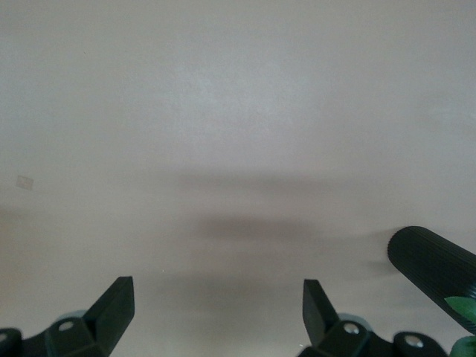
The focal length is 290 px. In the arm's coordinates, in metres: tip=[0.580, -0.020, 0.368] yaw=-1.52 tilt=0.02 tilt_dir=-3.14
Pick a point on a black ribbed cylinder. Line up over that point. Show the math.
Black ribbed cylinder: at (435, 271)
Spot straight below the gripper: (232, 184)
Error right in the picture ≈ 0.305 m
Error up in the picture ≈ -0.117 m
Picture right, in the arm's axes = (cos(yaw), sin(yaw)) = (cos(-1.52), sin(-1.52)) = (0.051, -0.999)
Picture up, in the arm's axes = (-sin(yaw), cos(yaw)) = (0.999, 0.051)
Move = error right × picture right + error up × picture up = 0.305 × (0.051, -0.999) + (-0.117) × (0.999, 0.051) = (-0.101, -0.311) m
Target = tip + move = (0.580, -0.020) + (-0.101, -0.311) = (0.479, -0.331) m
Distance to move = √((-0.101)² + (-0.311)²) = 0.327 m
Lined up before the move (within 0.02 m)? 0.327 ≥ 0.02, so no
